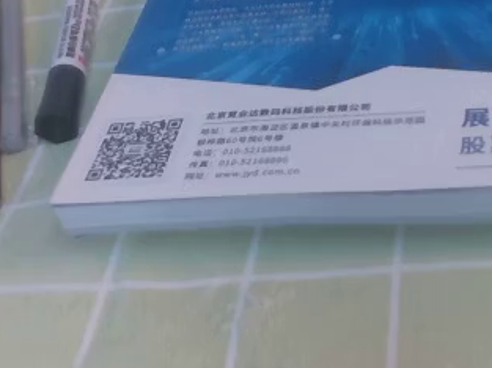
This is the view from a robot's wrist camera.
To stop the black cap at pixel (55, 125) from being pushed sideways into the blue book, which side of the black cap at pixel (55, 125) should a stopper go on, left or right, as the camera sees it? right
If the black cap at pixel (55, 125) were pushed straight away from the blue book, which way would it move from the camera's view, right or left? left
